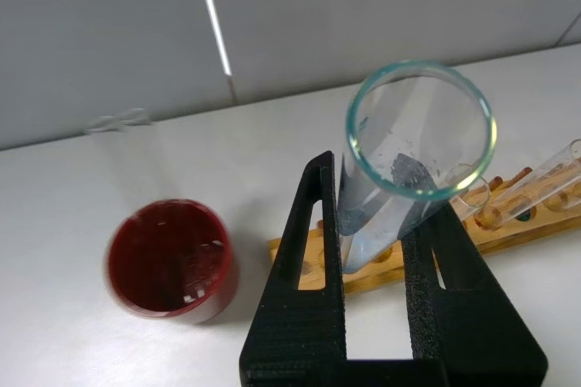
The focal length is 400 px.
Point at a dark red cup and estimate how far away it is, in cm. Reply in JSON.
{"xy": [170, 264], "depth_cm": 33.2}
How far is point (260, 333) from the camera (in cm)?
7.5
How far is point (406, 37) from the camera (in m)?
0.411
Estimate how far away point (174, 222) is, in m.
0.305
